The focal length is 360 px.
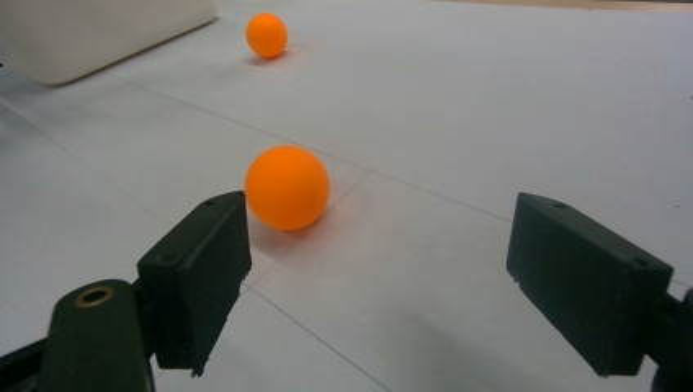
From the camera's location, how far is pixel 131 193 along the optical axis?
0.721 ft

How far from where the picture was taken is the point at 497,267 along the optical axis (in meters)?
0.149

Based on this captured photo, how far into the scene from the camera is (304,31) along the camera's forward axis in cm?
40.3

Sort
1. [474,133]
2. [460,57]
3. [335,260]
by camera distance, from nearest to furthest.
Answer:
1. [335,260]
2. [474,133]
3. [460,57]

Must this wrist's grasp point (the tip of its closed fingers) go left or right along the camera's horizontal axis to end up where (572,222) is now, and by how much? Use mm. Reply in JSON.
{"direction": "right", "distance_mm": 41}

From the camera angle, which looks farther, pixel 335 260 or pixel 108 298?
pixel 335 260

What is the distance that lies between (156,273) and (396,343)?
0.309 ft

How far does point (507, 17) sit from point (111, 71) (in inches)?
16.80

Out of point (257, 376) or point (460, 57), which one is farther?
point (460, 57)

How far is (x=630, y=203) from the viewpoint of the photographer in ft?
0.537

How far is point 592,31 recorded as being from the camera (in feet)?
0.993

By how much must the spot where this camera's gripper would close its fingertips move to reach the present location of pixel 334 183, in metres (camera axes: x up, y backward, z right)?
(0.013, -0.089, -0.015)

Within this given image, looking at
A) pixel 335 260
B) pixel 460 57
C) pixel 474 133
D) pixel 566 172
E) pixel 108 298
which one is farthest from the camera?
pixel 460 57

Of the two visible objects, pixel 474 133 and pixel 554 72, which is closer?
pixel 474 133

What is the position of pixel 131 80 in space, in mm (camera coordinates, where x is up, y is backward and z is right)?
(118, -363, -220)

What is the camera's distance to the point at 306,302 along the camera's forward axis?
14.8cm

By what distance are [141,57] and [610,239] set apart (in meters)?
0.480

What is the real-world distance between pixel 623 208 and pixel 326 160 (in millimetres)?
153

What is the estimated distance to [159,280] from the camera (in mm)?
64

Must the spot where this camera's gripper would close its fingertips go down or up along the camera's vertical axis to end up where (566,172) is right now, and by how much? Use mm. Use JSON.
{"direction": "up", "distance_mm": 19}

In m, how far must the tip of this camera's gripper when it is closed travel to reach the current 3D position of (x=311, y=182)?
0.053

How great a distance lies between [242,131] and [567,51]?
0.866 feet

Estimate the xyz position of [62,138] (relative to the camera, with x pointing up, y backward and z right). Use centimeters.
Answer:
(4.7, -28.8, -23.1)

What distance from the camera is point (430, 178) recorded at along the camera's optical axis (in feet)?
0.636

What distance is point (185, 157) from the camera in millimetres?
242

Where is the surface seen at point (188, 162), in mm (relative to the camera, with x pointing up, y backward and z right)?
(22, -237, -105)

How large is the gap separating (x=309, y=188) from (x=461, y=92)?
159 millimetres
